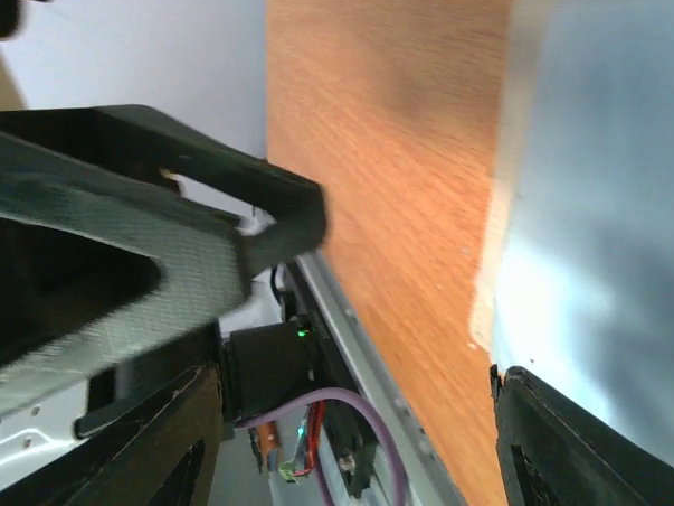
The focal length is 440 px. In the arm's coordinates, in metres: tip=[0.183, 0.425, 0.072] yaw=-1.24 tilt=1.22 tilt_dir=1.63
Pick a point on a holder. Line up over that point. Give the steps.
Holder: pixel (604, 193)
Going straight down, the gripper lands at: (565, 347)
Offset right in the image ≈ 0.008 m
Offset up in the image ≈ 0.042 m
Image right, in the arm's axes = (cos(yaw), sin(yaw)) = (cos(-1.24), sin(-1.24)) = (0.325, -0.946)
Image up, in the arm's axes = (-sin(yaw), cos(yaw)) = (0.946, 0.325)
Move = offset right · image right + offset up · image up = 0.008 · (0.325, -0.946) + 0.042 · (0.946, 0.325) = (0.042, 0.006) m
New position = tip + move = (0.183, 0.425) + (0.042, 0.006) = (0.225, 0.431) m
Distance to move = √(0.042² + 0.006²) = 0.042 m
Lined up to begin with (within 0.02 m)? 0.042 ≥ 0.02, so no
